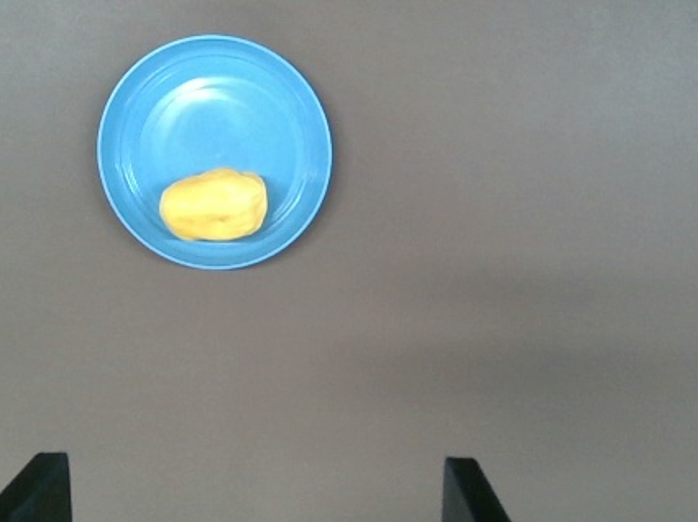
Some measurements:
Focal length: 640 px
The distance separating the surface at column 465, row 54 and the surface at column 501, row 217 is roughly 0.149 metres.
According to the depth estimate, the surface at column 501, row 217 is 0.591 metres from the camera.
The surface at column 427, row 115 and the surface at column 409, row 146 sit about 0.032 metres from each other.
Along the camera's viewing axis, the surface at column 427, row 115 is 0.565 metres out.
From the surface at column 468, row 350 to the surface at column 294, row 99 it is 0.284 metres.
